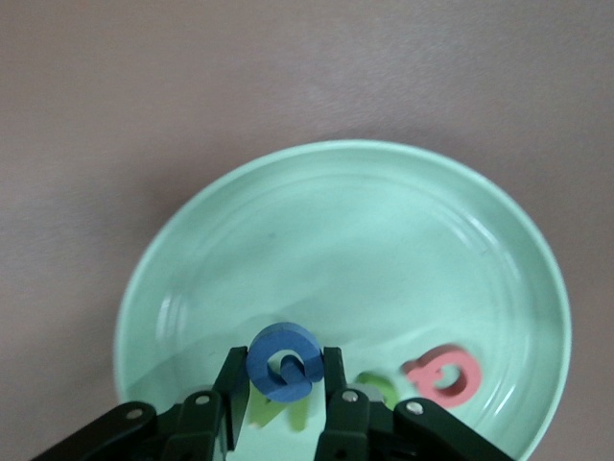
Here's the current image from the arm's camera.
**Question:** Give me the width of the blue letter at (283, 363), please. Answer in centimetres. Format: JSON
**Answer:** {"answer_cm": 3.1}

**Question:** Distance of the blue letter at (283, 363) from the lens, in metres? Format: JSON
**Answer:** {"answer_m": 0.151}

